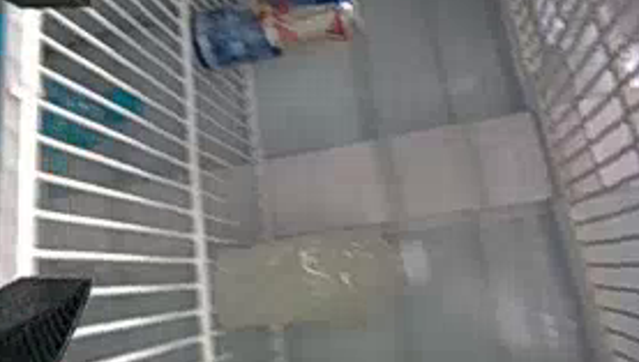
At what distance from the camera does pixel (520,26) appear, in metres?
approximately 0.491 metres
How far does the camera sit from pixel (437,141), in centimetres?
approximately 49.8 centimetres
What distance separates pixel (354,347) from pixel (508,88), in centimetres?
approximately 29.2 centimetres
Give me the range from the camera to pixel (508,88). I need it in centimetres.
approximately 50.4 centimetres
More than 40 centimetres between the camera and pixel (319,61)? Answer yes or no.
yes
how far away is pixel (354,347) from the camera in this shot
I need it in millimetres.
approximately 497 millimetres
